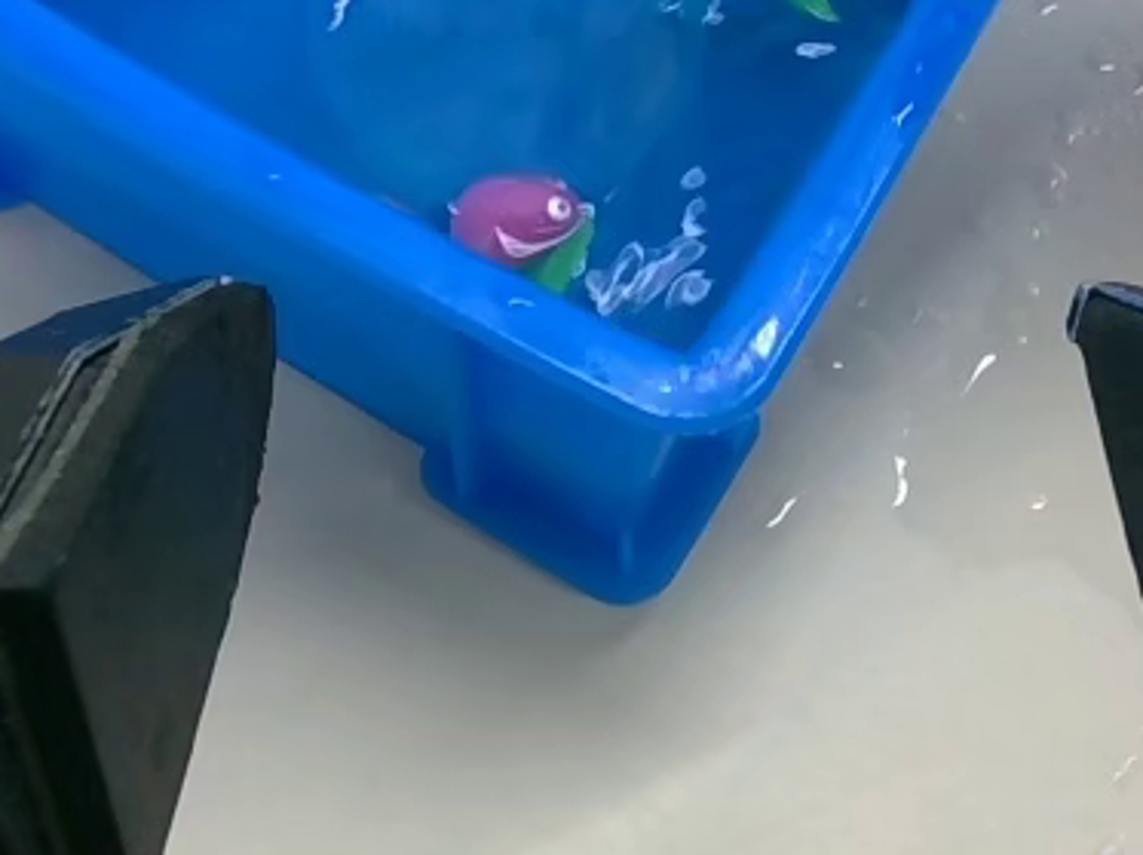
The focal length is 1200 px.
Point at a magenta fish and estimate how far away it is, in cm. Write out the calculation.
Pixel: (510, 219)
Endpoints: (477, 182), (553, 249)
Span in the image = √((553 − 477)² + (249 − 182)²) = 101 px
Physical span ≈ 1.8 cm
Depth = focal length × physical span ÷ span in the image = 1200 × 1.8 ÷ 101 = 21.4 cm
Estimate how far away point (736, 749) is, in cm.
19.9
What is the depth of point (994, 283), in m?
0.248
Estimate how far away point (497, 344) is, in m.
0.147
